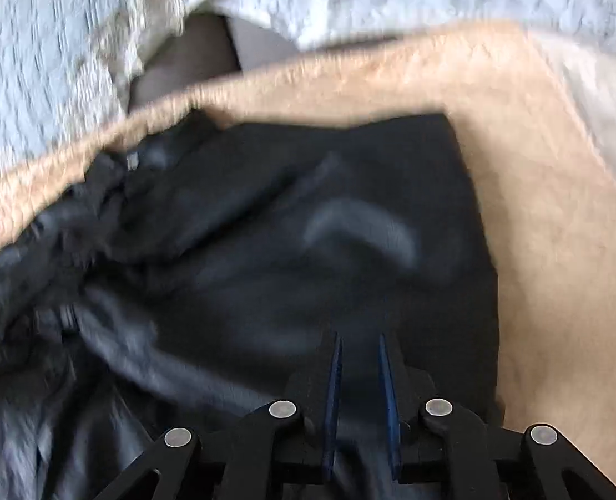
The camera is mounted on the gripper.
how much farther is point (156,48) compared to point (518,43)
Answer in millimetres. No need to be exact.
113
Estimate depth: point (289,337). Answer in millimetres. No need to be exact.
163
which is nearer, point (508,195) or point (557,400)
point (557,400)
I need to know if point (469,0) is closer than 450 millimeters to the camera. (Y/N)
Y.
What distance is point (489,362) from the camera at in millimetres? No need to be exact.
112
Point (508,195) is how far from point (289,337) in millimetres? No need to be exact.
158
